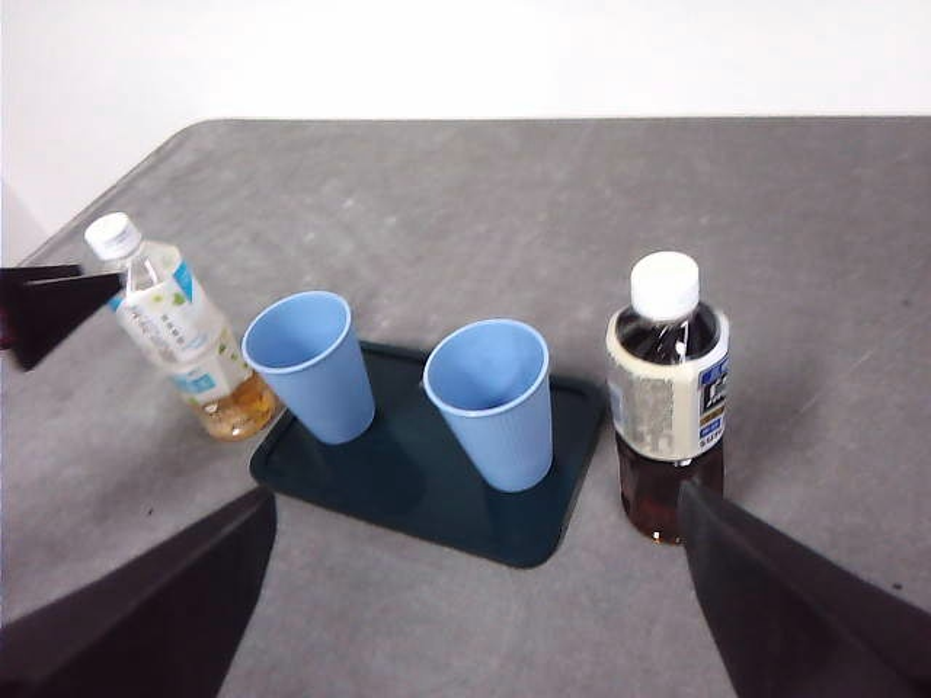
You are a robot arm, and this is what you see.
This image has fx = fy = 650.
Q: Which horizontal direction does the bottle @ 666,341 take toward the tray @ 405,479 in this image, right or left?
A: Left.
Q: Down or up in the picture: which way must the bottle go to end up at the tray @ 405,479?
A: Down.
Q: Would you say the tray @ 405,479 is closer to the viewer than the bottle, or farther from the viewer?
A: Farther.
